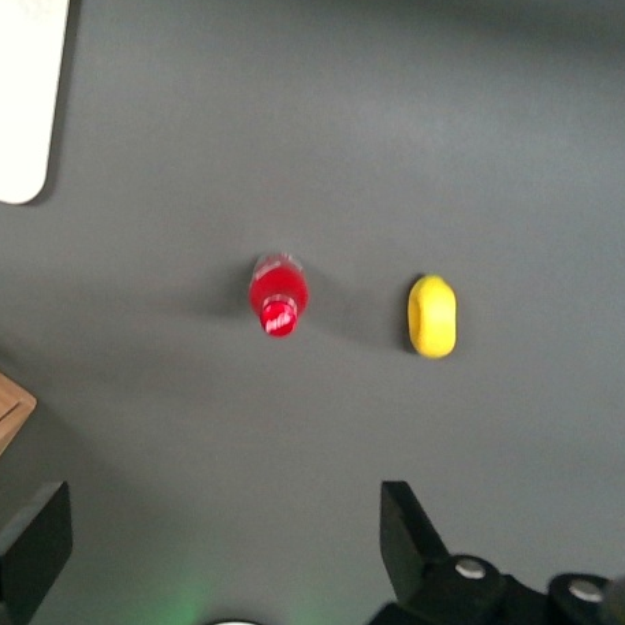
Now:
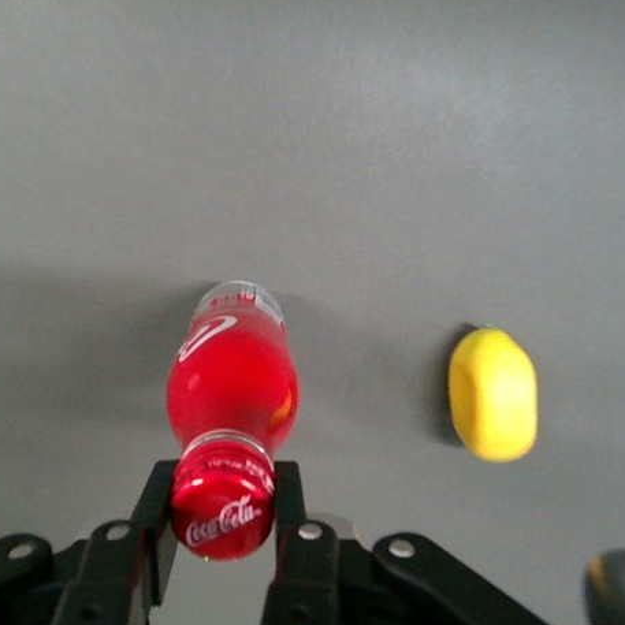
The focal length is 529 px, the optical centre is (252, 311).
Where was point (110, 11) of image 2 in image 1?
[206, 78]
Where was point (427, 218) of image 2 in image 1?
[395, 207]
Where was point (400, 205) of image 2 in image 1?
[378, 199]
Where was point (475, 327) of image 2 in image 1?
[423, 275]
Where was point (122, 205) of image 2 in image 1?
[207, 195]
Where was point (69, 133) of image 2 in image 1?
[177, 150]
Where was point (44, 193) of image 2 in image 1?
[160, 186]
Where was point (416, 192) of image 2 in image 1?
[388, 190]
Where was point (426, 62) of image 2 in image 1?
[395, 112]
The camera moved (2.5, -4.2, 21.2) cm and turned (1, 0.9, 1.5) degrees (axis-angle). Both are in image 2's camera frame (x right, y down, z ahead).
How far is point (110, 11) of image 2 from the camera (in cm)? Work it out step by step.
Match in image 1: (206, 78)
Lens distortion: small
Without the rotation = (206, 78) rotated by (-1, -0.9, -1.5) degrees = (192, 90)
Parallax in x = 192 - 110 = 82 px
Pixels from centre = 192 - 252 = -60 px
Depth = (focal length * move right - pixels from centre * move ahead) / parallax = (529 * 2.5 - (-60) * 21.2) / 82 = (1322.5 - (-1272)) / 82 = 2594.5 / 82 = 31.6 cm
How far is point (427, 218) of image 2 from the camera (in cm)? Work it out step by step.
Match in image 1: (395, 207)
Lens distortion: small
Without the rotation = (395, 207) rotated by (-1, -0.9, -1.5) degrees = (383, 213)
Parallax in x = 383 - 427 = -44 px
Pixels from centre = 383 - 252 = 131 px
Depth = (focal length * move right - pixels from centre * move ahead) / parallax = (529 * 2.5 - 131 * 21.2) / (-44) = (1322.5 - 2777.2) / (-44) = -1454.7 / (-44) = 33.1 cm
